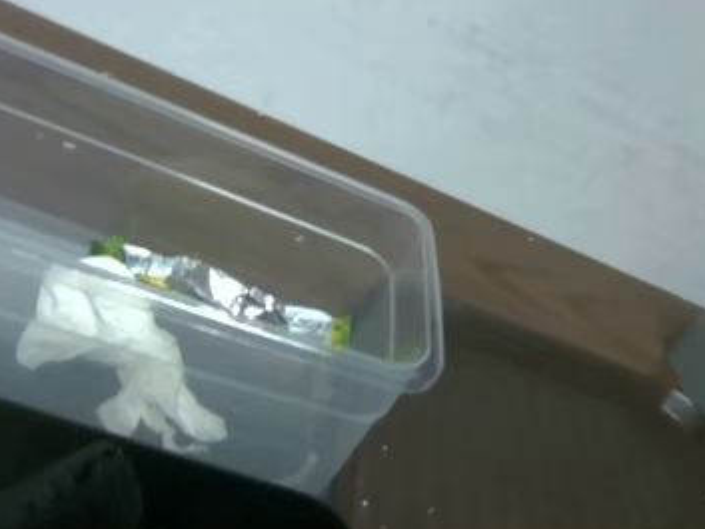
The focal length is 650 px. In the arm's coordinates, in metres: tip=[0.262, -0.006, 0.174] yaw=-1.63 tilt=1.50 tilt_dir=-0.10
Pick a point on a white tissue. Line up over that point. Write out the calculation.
White tissue: pixel (92, 324)
Where the gripper would land: below the image
Error right in the image ≈ -0.073 m
Error up in the image ≈ 0.107 m
Image right, in the arm's axes = (cos(yaw), sin(yaw)) = (cos(-1.63), sin(-1.63)) = (-0.059, -0.998)
Image up, in the arm's axes = (-sin(yaw), cos(yaw)) = (0.998, -0.059)
Move = error right × image right + error up × image up = -0.073 × (-0.059, -0.998) + 0.107 × (0.998, -0.059) = (0.111, 0.067) m
Target = tip + move = (0.262, -0.006) + (0.111, 0.067) = (0.373, 0.061) m
Length of the move = √(0.111² + 0.067²) = 0.130 m
Already lined up (within 0.02 m)? 0.130 ≥ 0.02, so no
